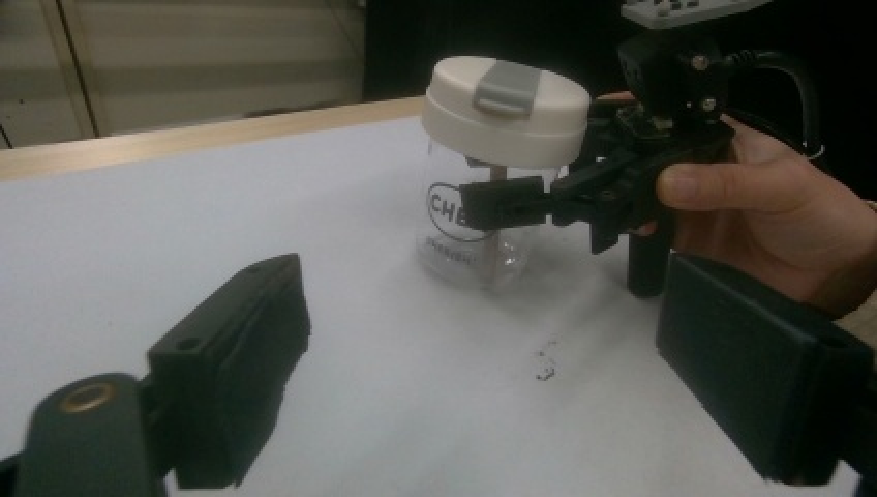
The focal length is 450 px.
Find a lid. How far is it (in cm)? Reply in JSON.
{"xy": [503, 108], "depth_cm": 18.8}
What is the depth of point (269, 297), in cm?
8.1
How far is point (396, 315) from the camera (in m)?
0.240
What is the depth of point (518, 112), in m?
0.188
